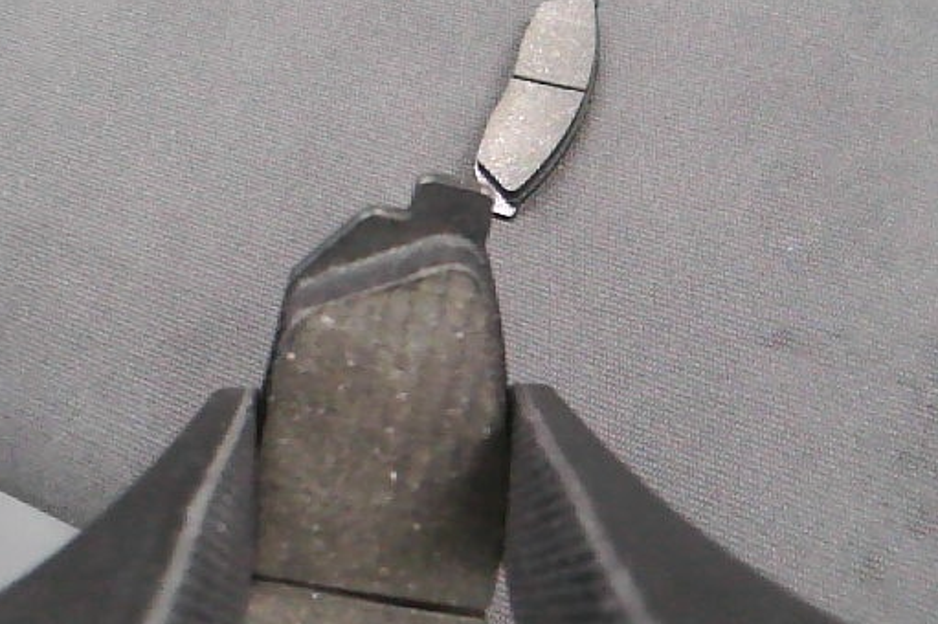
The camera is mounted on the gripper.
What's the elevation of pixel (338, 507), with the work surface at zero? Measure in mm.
245 millimetres
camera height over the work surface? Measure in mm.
364 millimetres
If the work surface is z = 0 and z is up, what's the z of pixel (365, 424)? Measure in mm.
248 millimetres
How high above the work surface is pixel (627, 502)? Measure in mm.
269 millimetres
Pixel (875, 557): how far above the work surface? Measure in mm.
0 millimetres
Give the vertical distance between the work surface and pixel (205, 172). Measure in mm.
0 millimetres
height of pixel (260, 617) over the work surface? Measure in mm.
242 millimetres
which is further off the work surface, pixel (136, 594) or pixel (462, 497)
Pixel (136, 594)
